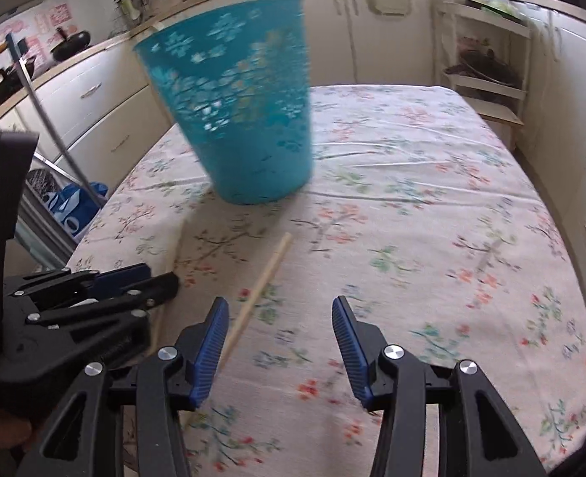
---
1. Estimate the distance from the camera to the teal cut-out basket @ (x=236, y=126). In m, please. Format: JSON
{"estimate_m": 0.159}
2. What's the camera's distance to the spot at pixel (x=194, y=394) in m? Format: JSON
{"estimate_m": 0.062}
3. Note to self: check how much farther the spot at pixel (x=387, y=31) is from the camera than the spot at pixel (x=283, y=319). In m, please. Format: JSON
{"estimate_m": 0.614}
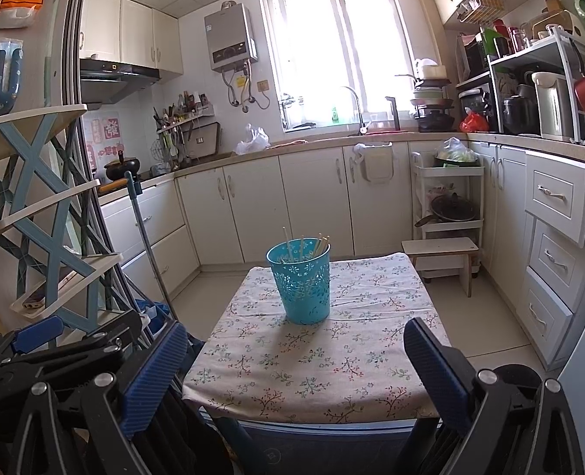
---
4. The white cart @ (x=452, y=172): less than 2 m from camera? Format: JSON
{"estimate": true}
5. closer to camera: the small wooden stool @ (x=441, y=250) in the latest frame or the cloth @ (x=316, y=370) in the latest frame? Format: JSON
{"estimate": "cloth"}
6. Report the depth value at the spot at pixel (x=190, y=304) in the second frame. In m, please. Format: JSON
{"estimate_m": 1.543}
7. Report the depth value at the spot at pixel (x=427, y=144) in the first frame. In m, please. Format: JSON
{"estimate_m": 0.237}
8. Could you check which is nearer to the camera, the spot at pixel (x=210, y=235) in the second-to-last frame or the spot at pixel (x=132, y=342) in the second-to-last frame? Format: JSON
{"estimate": "spot at pixel (x=132, y=342) in the second-to-last frame"}
